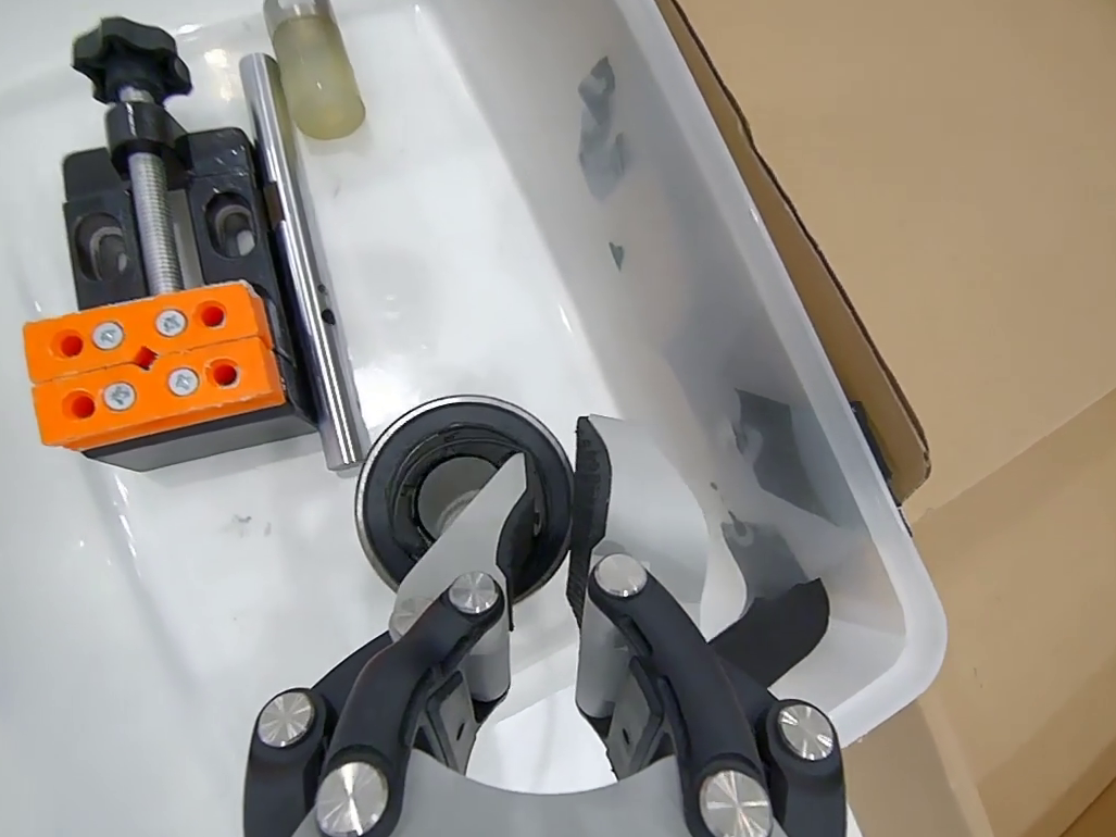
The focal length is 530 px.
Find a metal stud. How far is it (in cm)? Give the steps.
Position in the image: (314, 80)
Endpoints: (277, 64), (344, 44)
Span in pixels = √((344 - 277)² + (64 - 44)²) = 70 px
Physical span ≈ 2.4 cm
Depth = focal length × physical span / span in pixels = 530 × 2.4 / 70 = 18.2 cm
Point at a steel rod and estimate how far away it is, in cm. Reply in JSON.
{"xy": [297, 259], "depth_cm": 17.9}
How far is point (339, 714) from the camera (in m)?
0.075
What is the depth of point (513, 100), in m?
0.190
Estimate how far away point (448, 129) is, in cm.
20.1
